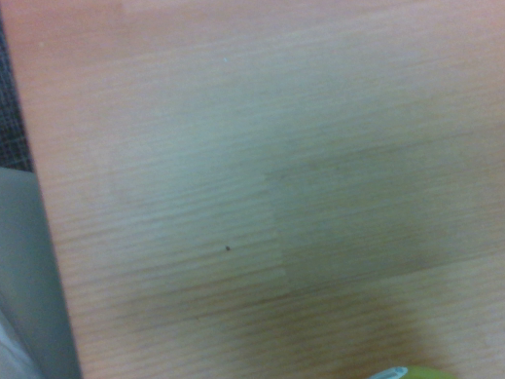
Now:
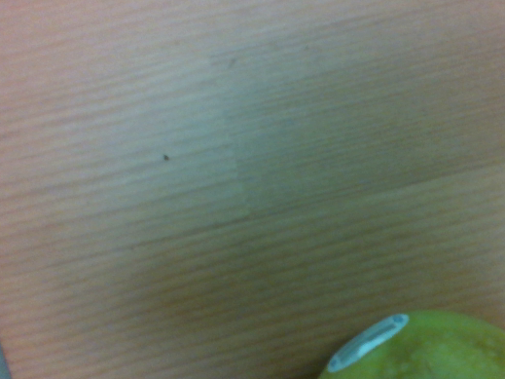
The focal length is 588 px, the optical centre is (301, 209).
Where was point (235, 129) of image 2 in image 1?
[281, 226]
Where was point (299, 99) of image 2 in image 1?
[330, 205]
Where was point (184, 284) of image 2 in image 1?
[237, 348]
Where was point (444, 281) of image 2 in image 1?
[442, 348]
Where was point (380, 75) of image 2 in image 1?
[393, 188]
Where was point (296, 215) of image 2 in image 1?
[326, 294]
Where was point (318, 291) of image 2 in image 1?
[343, 355]
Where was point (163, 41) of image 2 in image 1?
[229, 160]
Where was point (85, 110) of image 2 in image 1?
[167, 211]
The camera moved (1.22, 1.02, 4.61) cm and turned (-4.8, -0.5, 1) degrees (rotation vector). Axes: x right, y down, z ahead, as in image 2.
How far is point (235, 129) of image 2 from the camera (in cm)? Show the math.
Same point in image 1: (281, 226)
Lens distortion: small
Without the rotation = (281, 226) rotated by (4.8, 0.5, -1) degrees = (286, 177)
Shift in x = 286 − 235 = 51 px
Pixels from centre = 286 − 301 = -15 px
Depth = (focal length × move right − pixels from centre × move ahead) ÷ shift = (588 × 1.22 − (-15) × 4.61) ÷ 51 = (717.36 − (-69.15)) ÷ 51 = 786.51 ÷ 51 = 15.4 cm
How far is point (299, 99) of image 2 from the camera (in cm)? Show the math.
Same point in image 1: (330, 205)
Lens distortion: small
Without the rotation = (330, 205) rotated by (4.8, 0.5, -1) degrees = (335, 155)
Shift in y = 155 − 99 = 56 px
Pixels from centre = 155 − 209 = -54 px
Depth = (focal length × move down − pixels from centre × move ahead) ÷ shift = (588 × 1.02 − (-54) × 4.61) ÷ 56 = (599.76 − (-248.94)) ÷ 56 = 848.7 ÷ 56 = 15.2 cm
